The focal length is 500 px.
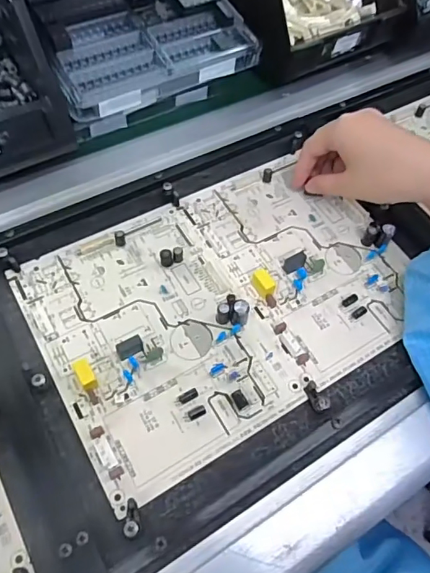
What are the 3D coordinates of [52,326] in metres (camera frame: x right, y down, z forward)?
(-0.116, 0.029, 0.364)

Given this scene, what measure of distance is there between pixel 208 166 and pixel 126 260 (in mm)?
122

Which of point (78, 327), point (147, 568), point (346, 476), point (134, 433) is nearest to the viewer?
point (147, 568)

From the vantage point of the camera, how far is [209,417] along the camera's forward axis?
1.104 feet

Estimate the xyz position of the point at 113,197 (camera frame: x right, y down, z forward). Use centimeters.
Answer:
(-8.7, -7.7, 42.6)

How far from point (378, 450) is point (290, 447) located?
27.9 cm

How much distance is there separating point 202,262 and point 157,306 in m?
0.053

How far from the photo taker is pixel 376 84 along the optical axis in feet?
1.693

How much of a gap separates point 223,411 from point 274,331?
0.071m

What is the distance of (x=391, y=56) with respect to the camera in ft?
1.744

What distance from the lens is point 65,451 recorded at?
320 millimetres

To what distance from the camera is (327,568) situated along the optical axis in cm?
43.9

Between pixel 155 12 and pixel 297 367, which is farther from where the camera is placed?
pixel 155 12

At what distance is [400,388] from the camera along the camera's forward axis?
1.151 ft

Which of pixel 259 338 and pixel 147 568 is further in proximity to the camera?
pixel 259 338

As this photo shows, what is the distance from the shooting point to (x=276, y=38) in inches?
17.13

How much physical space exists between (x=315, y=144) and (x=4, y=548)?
0.345 metres

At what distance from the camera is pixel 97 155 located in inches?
17.32

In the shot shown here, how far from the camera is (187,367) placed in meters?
0.355

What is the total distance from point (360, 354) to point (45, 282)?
24.4 centimetres

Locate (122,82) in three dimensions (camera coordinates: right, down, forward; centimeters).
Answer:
(-7.5, -16.6, 39.7)

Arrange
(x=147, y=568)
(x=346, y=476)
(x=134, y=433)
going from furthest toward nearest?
(x=346, y=476) > (x=134, y=433) > (x=147, y=568)

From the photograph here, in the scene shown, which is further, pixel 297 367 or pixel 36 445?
pixel 297 367
